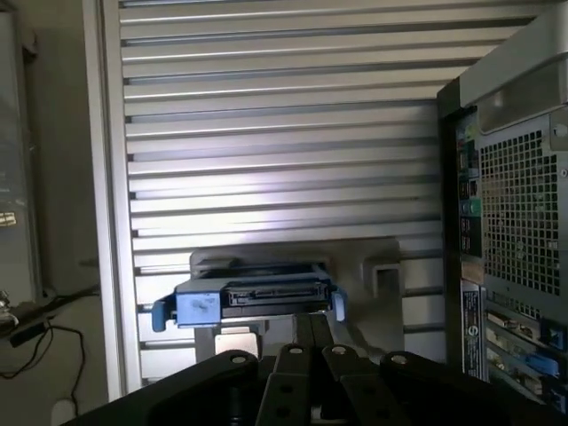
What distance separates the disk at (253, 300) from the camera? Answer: Looking through the camera, the disk at (253, 300) is about 212 mm away.
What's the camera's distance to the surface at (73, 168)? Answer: Measured from the camera, the surface at (73, 168) is 1190 mm away.
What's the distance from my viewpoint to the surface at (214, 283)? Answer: The distance between the lens and the surface at (214, 283) is 236 mm.
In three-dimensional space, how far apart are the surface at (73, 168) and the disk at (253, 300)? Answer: The direct distance between the surface at (73, 168) and the disk at (253, 300) works out to 1225 mm.
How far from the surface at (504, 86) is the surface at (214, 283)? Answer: The straight-line distance between the surface at (214, 283) and the surface at (504, 86) is 251 mm.
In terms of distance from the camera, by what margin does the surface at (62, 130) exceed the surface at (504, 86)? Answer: The distance from the camera to the surface at (62, 130) exceeds that to the surface at (504, 86) by 939 mm.
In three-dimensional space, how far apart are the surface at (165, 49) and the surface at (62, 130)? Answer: distance from the surface at (165, 49) to the surface at (62, 130) is roughly 1050 mm
